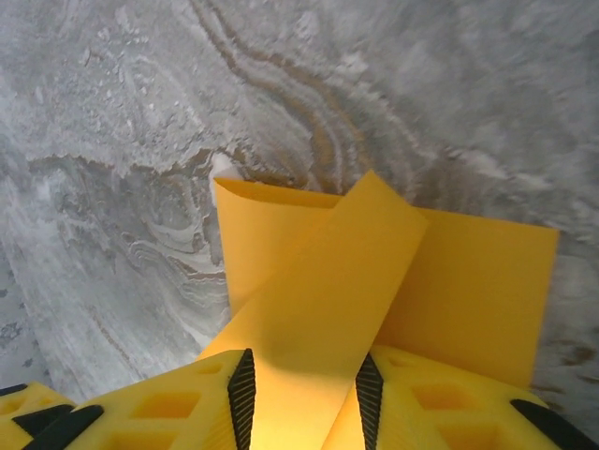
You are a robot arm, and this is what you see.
the spot at pixel (558,233) depth value: 6.0cm.
depth reading for the spot at pixel (195,40): 10.9cm.
the spot at pixel (24,209) camera range: 33.5cm.
camera depth of the spot at pixel (396,92): 7.2cm.
